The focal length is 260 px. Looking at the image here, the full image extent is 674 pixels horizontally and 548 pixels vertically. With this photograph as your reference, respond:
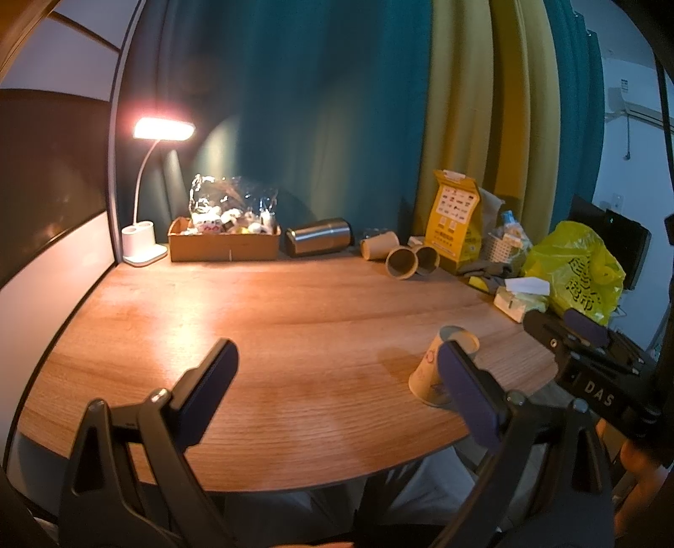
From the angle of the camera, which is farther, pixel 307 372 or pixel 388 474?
pixel 388 474

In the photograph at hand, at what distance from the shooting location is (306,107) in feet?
1.772

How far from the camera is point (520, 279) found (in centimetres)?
46.2

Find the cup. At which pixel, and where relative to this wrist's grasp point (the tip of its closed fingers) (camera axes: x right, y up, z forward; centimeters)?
[425, 377], offset (10.5, -8.5, 14.2)

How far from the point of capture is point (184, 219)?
554mm

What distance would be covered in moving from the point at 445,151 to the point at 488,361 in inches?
24.97

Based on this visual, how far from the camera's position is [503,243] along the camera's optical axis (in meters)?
0.581

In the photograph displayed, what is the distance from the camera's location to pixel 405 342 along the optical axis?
0.382 metres

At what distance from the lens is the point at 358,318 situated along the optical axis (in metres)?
0.429

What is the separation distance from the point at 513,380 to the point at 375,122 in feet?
2.193

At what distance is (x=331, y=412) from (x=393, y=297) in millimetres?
296

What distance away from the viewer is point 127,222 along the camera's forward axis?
481 mm

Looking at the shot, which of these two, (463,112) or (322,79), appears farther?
(463,112)

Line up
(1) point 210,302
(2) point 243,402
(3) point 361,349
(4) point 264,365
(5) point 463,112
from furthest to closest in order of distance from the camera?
1. (5) point 463,112
2. (1) point 210,302
3. (3) point 361,349
4. (4) point 264,365
5. (2) point 243,402

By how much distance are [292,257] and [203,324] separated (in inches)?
12.14

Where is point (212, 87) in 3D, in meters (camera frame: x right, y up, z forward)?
(-0.284, 0.428, 0.429)

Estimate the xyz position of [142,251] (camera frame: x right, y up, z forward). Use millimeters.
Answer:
(-450, 53, 476)

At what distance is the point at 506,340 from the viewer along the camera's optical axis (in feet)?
1.300
